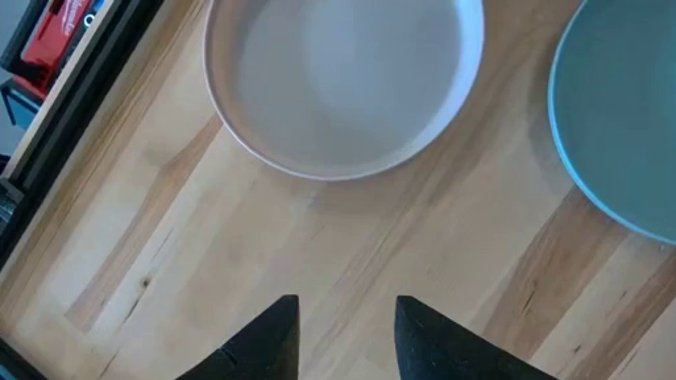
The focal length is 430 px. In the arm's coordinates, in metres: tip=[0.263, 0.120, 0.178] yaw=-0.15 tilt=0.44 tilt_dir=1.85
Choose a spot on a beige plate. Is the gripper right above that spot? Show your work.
Beige plate: pixel (344, 79)
Going straight down, the gripper lands at: (383, 281)
Offset right in the image ≈ -0.024 m
Offset up in the image ≈ 0.142 m
Image right, in the arm's axes = (cos(yaw), sin(yaw)) = (cos(-0.15), sin(-0.15)) = (0.989, -0.149)
Image up, in the arm's axes = (-sin(yaw), cos(yaw)) = (0.149, 0.989)
Move = offset right × image right + offset up × image up = -0.024 × (0.989, -0.149) + 0.142 × (0.149, 0.989) = (-0.003, 0.144) m
New position = tip + move = (0.263, 0.120) + (-0.003, 0.144) = (0.260, 0.264) m
Length of the move = √((-0.003)² + 0.144²) = 0.144 m
Lined up (within 0.02 m)? 0.144 ≥ 0.02, so no
